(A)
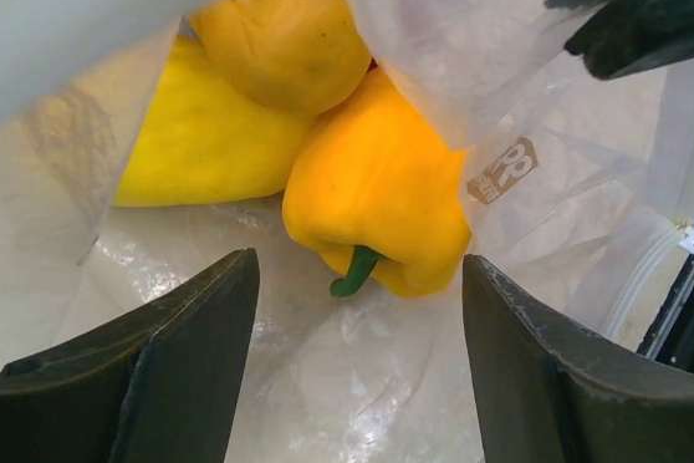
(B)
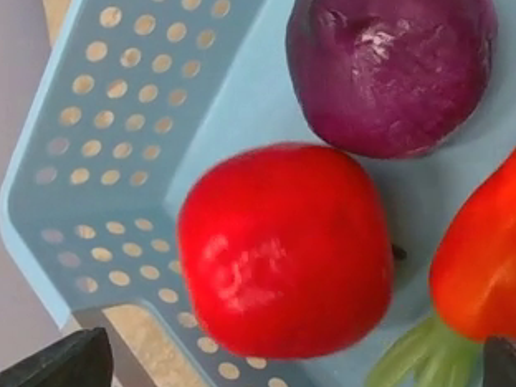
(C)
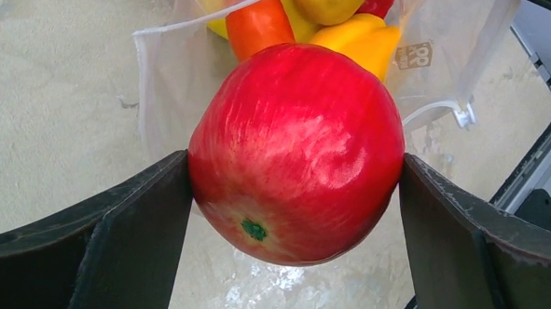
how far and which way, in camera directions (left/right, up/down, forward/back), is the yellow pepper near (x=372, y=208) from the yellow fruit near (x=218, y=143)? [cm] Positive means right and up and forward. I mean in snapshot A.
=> 5.4, -2.2, -1.5
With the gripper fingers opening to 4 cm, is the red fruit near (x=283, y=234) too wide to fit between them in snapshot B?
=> yep
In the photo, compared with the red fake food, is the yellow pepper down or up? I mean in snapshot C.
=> up
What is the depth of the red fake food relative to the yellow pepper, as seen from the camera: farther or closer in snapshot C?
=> closer
